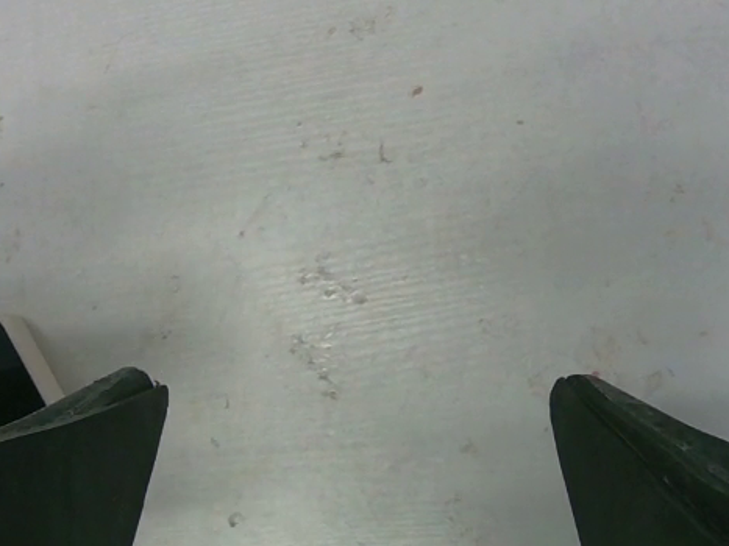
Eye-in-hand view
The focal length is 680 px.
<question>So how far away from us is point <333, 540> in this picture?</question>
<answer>25.5cm</answer>
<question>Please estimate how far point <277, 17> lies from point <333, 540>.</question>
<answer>21.4cm</answer>
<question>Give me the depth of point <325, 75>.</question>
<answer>28.1cm</answer>
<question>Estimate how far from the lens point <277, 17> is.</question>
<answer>28.9cm</answer>
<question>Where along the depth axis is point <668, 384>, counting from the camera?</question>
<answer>24.1cm</answer>
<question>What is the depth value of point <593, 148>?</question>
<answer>25.8cm</answer>
